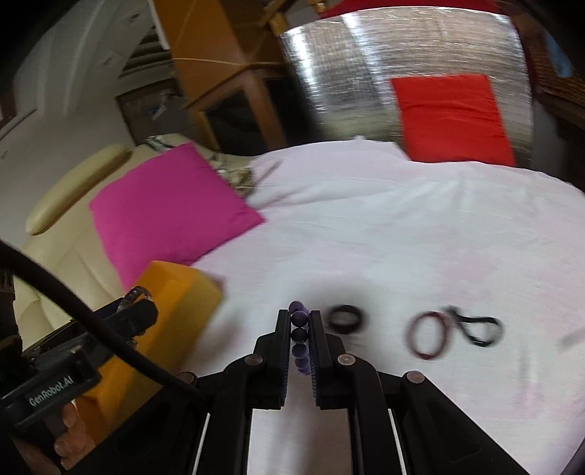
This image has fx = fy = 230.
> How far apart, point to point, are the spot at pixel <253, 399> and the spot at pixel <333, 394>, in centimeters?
I'd say 2.8cm.
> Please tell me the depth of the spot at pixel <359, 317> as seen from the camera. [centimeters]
24.2cm, roughly.
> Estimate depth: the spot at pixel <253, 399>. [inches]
It's 2.6in away.
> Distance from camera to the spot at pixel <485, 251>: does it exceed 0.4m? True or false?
false
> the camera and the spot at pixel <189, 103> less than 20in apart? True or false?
false
